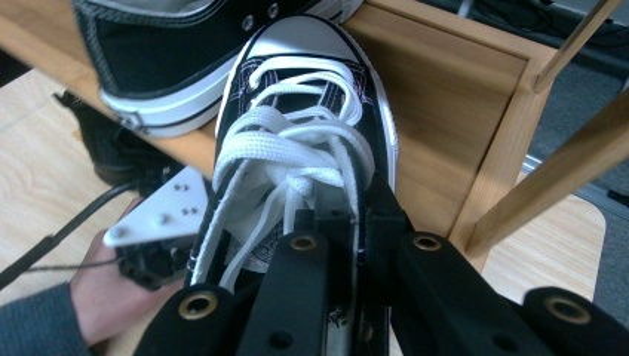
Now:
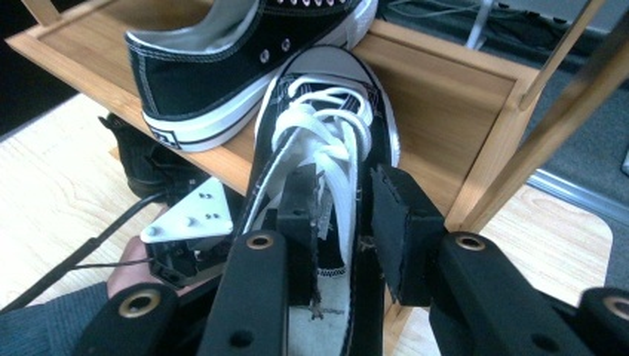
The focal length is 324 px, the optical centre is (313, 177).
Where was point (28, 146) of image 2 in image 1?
out of view
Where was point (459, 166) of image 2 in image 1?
[470, 156]
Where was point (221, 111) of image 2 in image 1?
[196, 89]
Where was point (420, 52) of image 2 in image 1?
[423, 25]
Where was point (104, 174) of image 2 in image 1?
[67, 158]
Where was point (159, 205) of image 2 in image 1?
[131, 194]
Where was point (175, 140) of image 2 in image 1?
[141, 123]
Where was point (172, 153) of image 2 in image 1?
[139, 139]
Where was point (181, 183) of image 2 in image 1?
[153, 172]
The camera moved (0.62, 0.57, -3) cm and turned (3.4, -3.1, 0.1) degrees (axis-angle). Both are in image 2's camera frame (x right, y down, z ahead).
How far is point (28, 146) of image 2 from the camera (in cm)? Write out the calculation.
Same point in image 1: out of view, so can't triangulate
Estimated depth ≈ 50.3 cm
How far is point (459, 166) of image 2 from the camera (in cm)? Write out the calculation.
Same point in image 1: (470, 156)
Lens distortion: small
Corrected for the turn = (470, 156) rotated by (-3.4, 3.1, -0.1) degrees = (492, 175)
Disparity in x = 492 - 459 = 33 px
Pixels from centre = 492 - 313 = 179 px
Depth = (focal length * move right - pixels from centre * move ahead) / disparity = (324 * 0.62 - 179 * (-3)) / 33 = (200.88 - (-537)) / 33 = 737.88 / 33 = 22.4 cm
